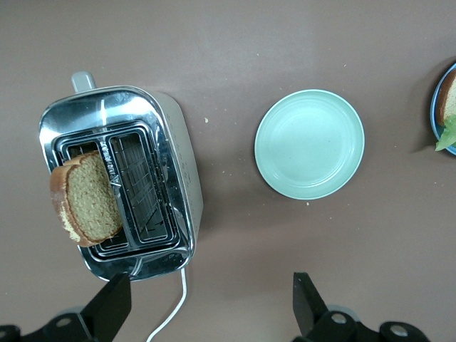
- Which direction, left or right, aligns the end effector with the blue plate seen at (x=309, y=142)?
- I'm going with right.
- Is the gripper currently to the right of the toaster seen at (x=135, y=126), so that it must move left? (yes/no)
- yes
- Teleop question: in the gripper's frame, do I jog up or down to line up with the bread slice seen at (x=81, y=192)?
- It's up.
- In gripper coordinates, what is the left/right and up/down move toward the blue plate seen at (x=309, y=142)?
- You'd move 157 mm to the right and 91 mm up.
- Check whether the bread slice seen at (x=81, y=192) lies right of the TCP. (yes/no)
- no
